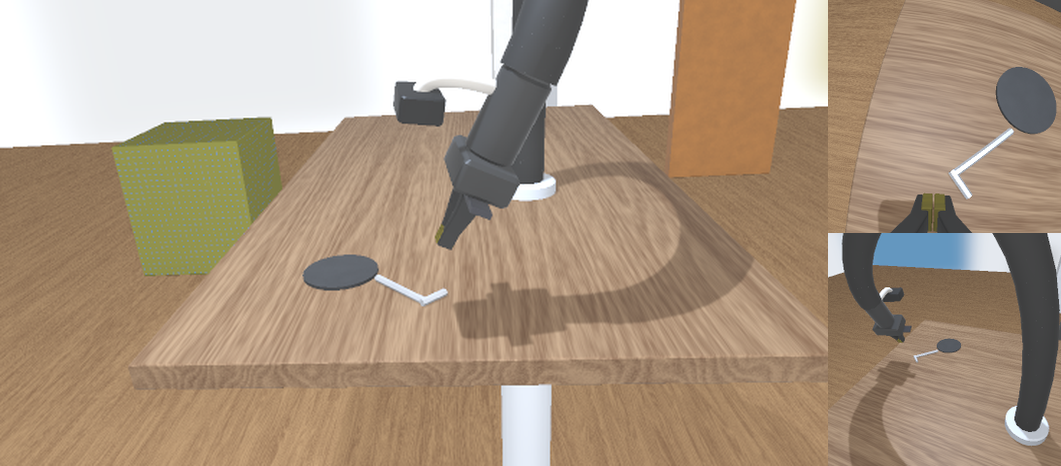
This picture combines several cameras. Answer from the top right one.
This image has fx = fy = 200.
how far is the spot at x=990, y=114 from the hex key at x=975, y=159 in real life Around 2.2 inches, point to point.
Give me the range from the camera to the hex key at x=975, y=159. It's roughly 7.9 inches from the lens.
What's the camera depth reading for the spot at x=1012, y=34? Roughly 10.6 inches.
Not the pixel distance, the real one: how far is the spot at x=1054, y=194 from the coaster at x=1026, y=100? Just about 4.9 inches.
From where this photo was taken, how far away is the coaster at x=1026, y=100? I'd say 9.3 inches.
Camera-to-spot at x=960, y=145 range? Roughly 8.3 inches from the viewpoint.
Compare the depth of the spot at x=912, y=23 and the spot at x=992, y=174; which is closer to the camera? The spot at x=992, y=174.
Tell me the distance between the spot at x=960, y=145 and the spot at x=873, y=138. Somewhere around 3.7 inches.
